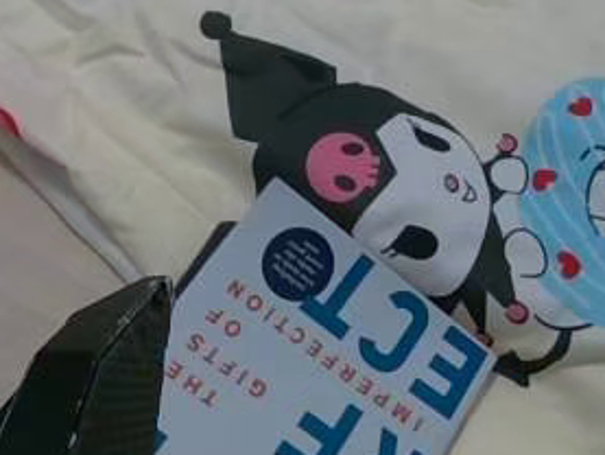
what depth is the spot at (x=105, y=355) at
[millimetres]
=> The camera is separated from the spot at (x=105, y=355) by 89 millimetres.
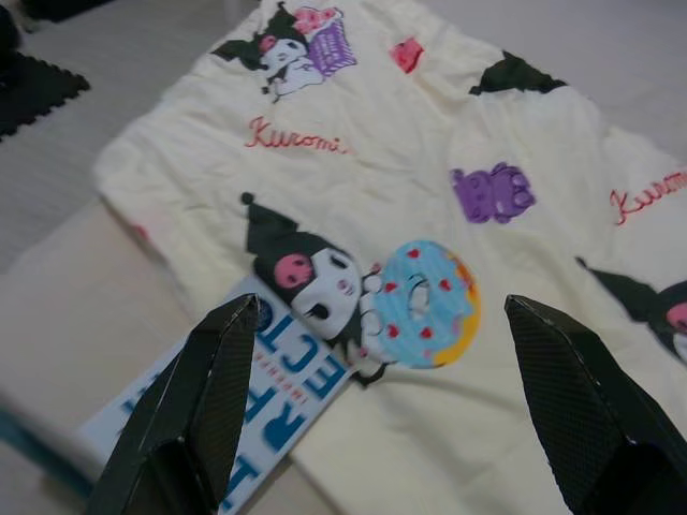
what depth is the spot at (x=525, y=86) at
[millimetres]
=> The camera is separated from the spot at (x=525, y=86) by 615 millimetres.
